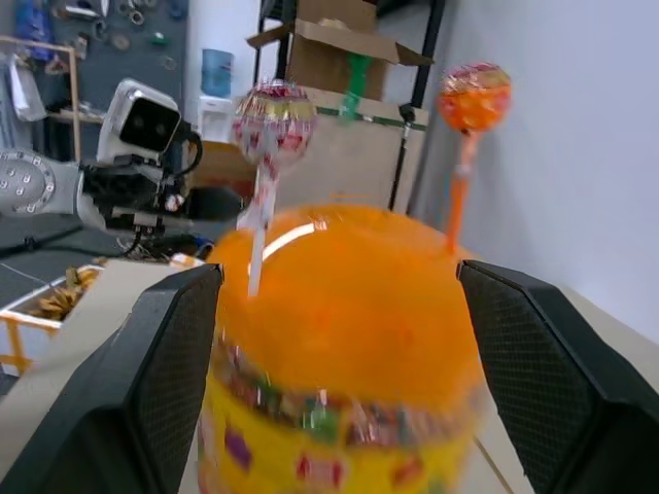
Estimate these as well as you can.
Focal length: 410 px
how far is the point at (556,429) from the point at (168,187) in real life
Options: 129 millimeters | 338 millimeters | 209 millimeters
338 millimeters

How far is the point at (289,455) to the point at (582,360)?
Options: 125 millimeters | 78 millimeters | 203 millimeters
125 millimeters

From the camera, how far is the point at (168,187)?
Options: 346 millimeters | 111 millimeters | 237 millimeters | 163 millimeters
346 millimeters

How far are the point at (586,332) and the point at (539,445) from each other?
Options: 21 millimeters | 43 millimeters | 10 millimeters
21 millimeters

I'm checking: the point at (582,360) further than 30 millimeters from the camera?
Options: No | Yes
Yes

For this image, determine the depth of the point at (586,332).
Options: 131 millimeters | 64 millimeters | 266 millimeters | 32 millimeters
64 millimeters

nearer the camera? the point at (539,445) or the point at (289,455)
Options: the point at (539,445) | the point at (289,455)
the point at (539,445)

